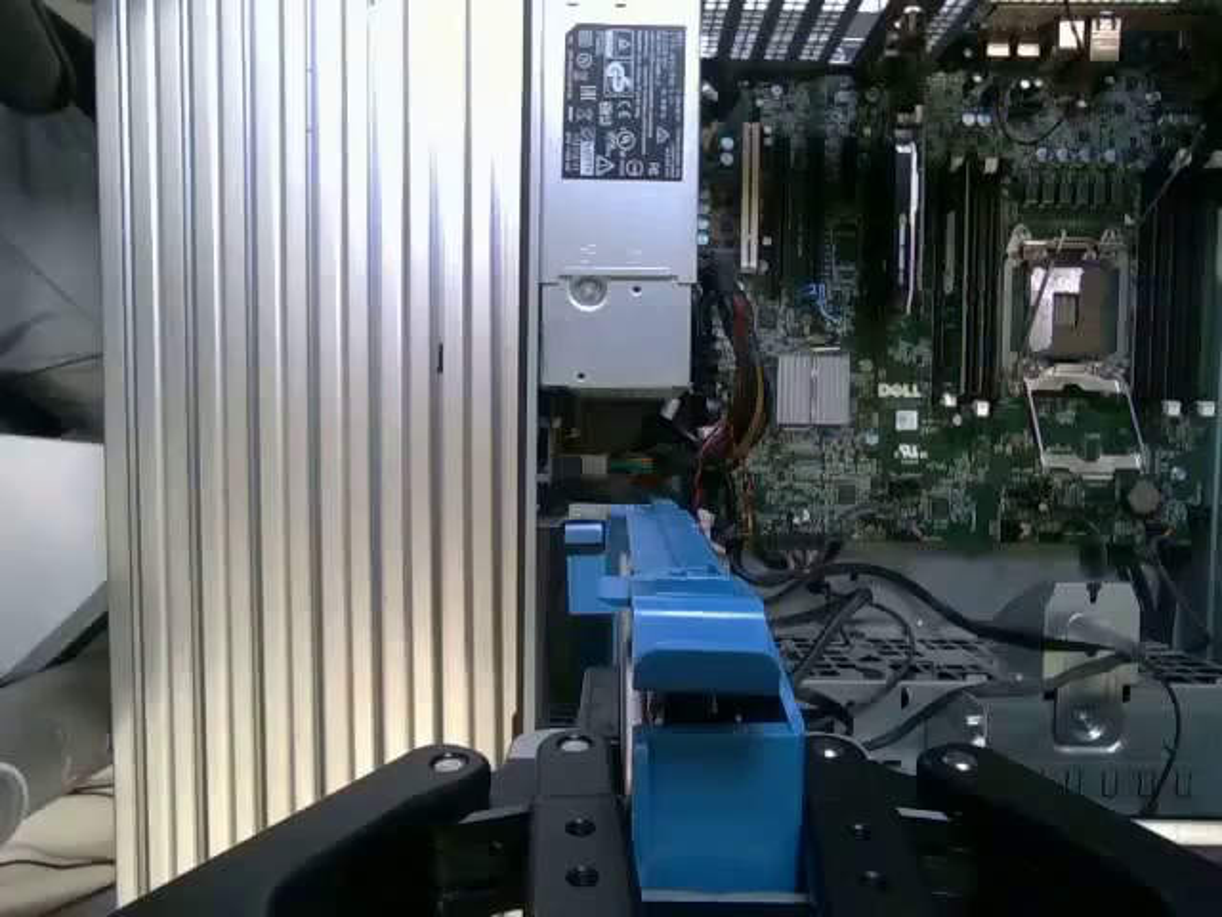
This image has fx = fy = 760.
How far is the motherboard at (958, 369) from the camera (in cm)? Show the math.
Physical size ≈ 28.1 cm
Opposite edges: (957, 73), (959, 541)
Size in the image = √((959 - 957)² + (541 - 73)²) = 468 px
Depth = focal length · physical size / size in the image = 760 · 28.1 / 468 = 45.6 cm
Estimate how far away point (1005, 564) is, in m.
0.478
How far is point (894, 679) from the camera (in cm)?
38.9
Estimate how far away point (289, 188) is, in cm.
47.7
